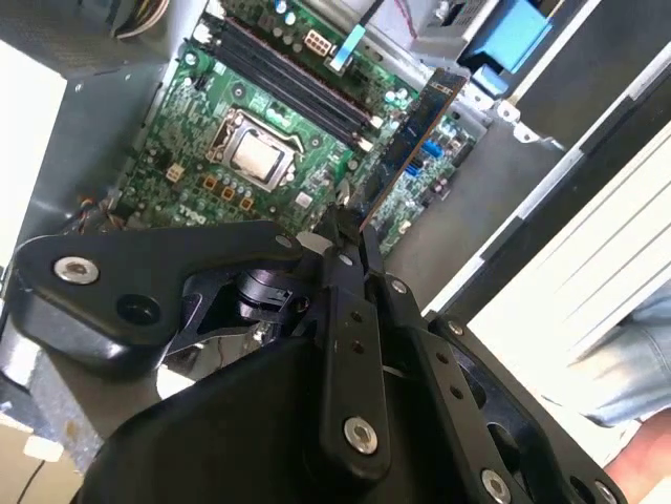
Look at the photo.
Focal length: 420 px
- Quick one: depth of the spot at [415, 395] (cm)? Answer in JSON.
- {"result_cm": 8.4}
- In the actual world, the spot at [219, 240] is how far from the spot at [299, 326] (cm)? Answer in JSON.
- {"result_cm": 2.8}
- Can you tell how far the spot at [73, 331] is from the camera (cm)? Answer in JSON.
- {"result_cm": 6.3}
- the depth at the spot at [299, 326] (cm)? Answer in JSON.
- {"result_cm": 10.3}
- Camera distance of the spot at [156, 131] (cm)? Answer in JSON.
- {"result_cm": 35.7}
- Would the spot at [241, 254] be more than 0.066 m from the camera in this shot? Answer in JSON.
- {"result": true}
